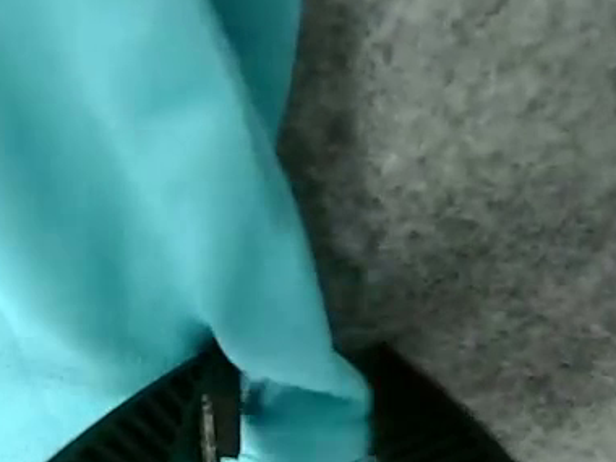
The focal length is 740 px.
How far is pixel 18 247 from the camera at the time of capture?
0.116m

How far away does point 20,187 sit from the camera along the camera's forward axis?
0.112 metres

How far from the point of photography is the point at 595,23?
104mm

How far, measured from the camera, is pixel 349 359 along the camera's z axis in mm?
124

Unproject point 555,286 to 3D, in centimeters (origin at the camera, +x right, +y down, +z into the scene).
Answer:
(4.0, 0.9, 12.2)

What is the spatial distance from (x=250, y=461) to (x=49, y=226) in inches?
2.14

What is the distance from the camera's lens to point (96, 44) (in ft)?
0.331

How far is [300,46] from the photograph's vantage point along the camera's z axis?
4.10 inches

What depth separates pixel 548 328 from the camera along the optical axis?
0.411ft

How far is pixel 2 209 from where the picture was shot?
113 millimetres

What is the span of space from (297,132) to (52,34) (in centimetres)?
3.7

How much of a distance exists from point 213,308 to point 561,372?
0.201 feet

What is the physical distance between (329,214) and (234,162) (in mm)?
19

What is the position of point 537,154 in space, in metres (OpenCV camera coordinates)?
(0.034, -0.011, 0.112)

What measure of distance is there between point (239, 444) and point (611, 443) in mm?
68

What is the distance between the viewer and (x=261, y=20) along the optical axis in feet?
0.327

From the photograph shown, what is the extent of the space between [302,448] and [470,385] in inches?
1.23

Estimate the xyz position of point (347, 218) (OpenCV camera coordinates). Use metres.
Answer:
(0.006, -0.002, 0.116)
